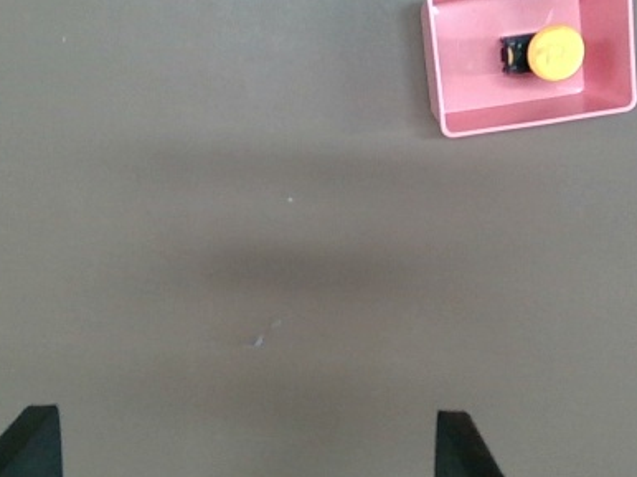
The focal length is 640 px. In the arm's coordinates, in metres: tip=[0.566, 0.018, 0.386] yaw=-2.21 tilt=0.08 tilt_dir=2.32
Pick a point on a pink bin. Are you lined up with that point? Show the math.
Pink bin: pixel (469, 14)
Where the gripper would land: (285, 177)
Gap right in the picture ≈ 0.153 m
Gap up in the picture ≈ 0.133 m
Picture right, in the arm's axes = (cos(yaw), sin(yaw)) = (cos(-2.21), sin(-2.21)) = (-0.597, -0.803)
Picture up, in the arm's axes = (-sin(yaw), cos(yaw)) = (0.803, -0.597)
Move = gap right × picture right + gap up × picture up = 0.153 × (-0.597, -0.803) + 0.133 × (0.803, -0.597) = (0.015, -0.202) m
Target = tip + move = (0.566, 0.018) + (0.015, -0.202) = (0.581, -0.184) m
Distance to move = √(0.015² + (-0.202)²) = 0.203 m
Lined up (within 0.02 m)? 0.203 ≥ 0.02, so no
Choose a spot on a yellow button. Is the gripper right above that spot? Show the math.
Yellow button: pixel (558, 50)
Where the gripper would land: (285, 177)
Gap right in the picture ≈ 0.195 m
Gap up in the picture ≈ 0.101 m
Picture right, in the arm's axes = (cos(yaw), sin(yaw)) = (cos(-2.21), sin(-2.21)) = (-0.597, -0.803)
Picture up, in the arm's axes = (-sin(yaw), cos(yaw)) = (0.803, -0.597)
Move = gap right × picture right + gap up × picture up = 0.195 × (-0.597, -0.803) + 0.101 × (0.803, -0.597) = (-0.035, -0.217) m
Target = tip + move = (0.566, 0.018) + (-0.035, -0.217) = (0.531, -0.199) m
Distance to move = √((-0.035)² + (-0.217)²) = 0.220 m
Lined up (within 0.02 m)? 0.220 ≥ 0.02, so no
